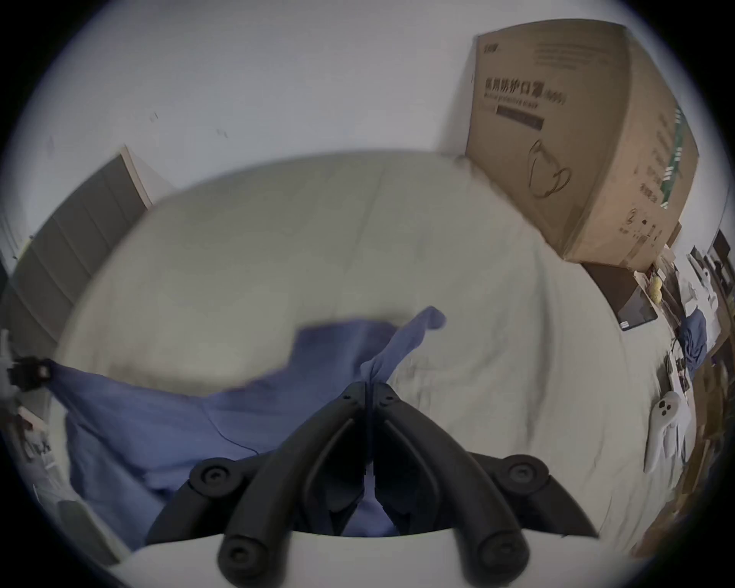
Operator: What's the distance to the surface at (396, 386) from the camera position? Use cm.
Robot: I'd say 19.1cm.
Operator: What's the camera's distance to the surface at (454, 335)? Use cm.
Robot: The surface at (454, 335) sits about 22.0cm away.
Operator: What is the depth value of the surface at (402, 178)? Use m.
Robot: Roughly 0.481m.
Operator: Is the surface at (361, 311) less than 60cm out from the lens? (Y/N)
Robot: Y
